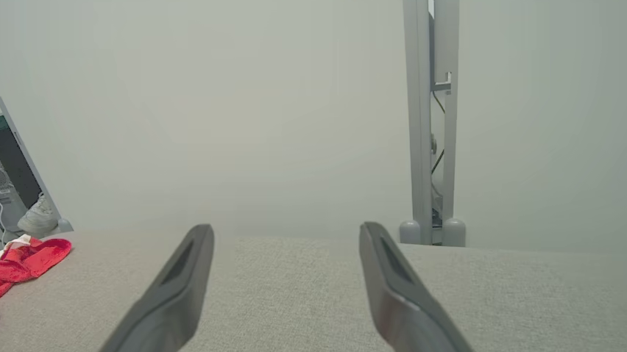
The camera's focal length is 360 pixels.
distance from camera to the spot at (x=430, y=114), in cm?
The camera is 61.9cm from the spot at (x=430, y=114).
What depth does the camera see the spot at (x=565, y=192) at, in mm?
About 591mm.
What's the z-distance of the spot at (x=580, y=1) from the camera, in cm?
Roughly 50.6cm from the viewpoint.
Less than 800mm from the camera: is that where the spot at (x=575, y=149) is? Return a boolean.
true
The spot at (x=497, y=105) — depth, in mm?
I'd say 583mm.
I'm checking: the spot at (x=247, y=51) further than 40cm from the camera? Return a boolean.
true
